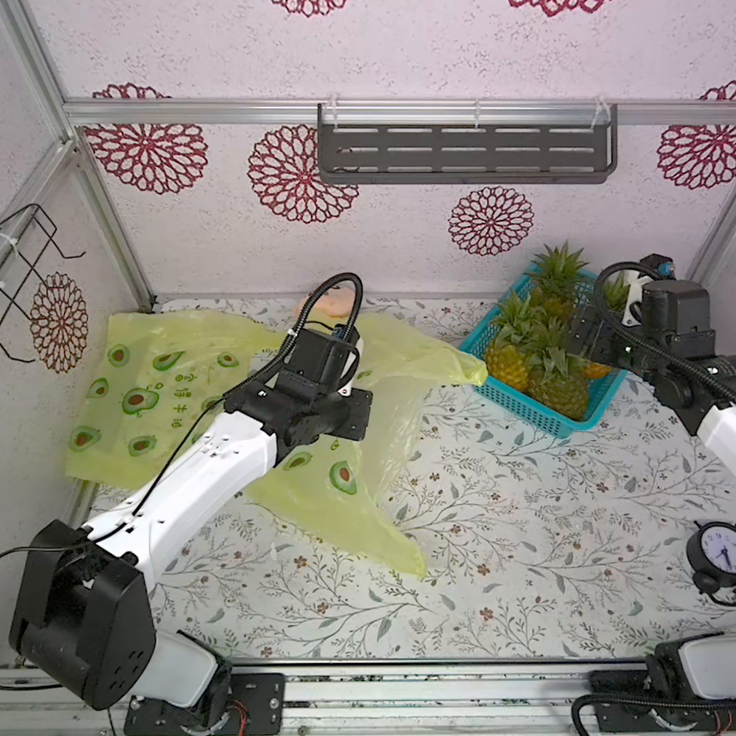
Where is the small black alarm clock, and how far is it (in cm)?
(719, 556), 85.8 cm
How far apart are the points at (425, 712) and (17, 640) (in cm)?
52.2
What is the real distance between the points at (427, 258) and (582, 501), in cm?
57.8
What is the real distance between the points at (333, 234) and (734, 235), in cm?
79.1
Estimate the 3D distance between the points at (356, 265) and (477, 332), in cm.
32.4
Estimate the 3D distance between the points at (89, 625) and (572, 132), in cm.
97.6
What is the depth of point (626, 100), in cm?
94.3
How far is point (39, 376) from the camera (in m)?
0.92
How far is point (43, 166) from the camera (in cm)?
91.4
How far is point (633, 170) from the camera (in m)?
1.06
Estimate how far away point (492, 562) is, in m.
0.88
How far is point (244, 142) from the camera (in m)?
1.00
